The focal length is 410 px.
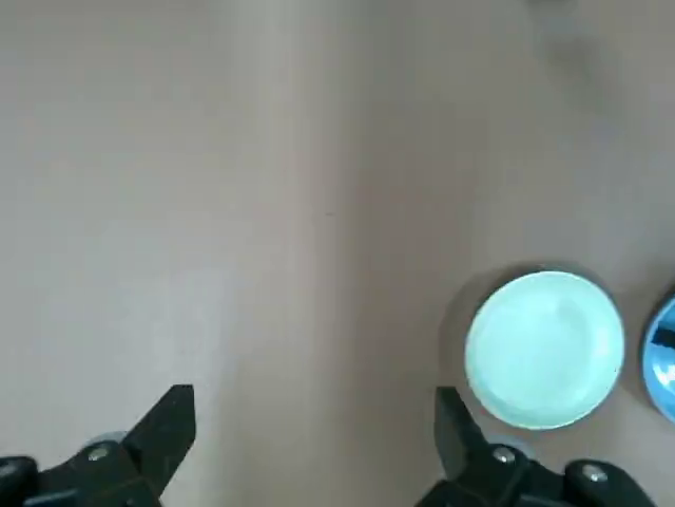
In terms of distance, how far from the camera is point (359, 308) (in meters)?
0.50

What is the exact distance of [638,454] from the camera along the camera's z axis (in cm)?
53.8

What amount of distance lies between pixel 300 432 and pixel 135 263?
0.29 m

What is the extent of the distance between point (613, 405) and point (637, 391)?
0.120 ft

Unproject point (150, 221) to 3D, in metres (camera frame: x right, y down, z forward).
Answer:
(-0.221, -0.045, 0.477)

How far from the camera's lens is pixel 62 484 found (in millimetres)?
92

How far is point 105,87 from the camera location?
1.512 ft

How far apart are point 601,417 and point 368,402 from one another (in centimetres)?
30.9

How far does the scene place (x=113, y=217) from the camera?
0.47 meters

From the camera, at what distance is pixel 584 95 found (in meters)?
0.49

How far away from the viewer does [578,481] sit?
8.8 centimetres

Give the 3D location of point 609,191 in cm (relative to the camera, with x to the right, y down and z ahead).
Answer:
(33.5, -8.4, 50.3)

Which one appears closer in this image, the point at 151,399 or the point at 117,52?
the point at 117,52

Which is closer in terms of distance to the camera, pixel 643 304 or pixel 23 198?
pixel 23 198

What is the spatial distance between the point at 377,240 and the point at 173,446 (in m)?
0.39

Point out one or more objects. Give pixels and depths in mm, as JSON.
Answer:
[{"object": "green plate", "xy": [542, 349], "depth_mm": 510}]

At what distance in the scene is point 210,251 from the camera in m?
0.48

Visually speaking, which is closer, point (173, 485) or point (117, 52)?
point (117, 52)
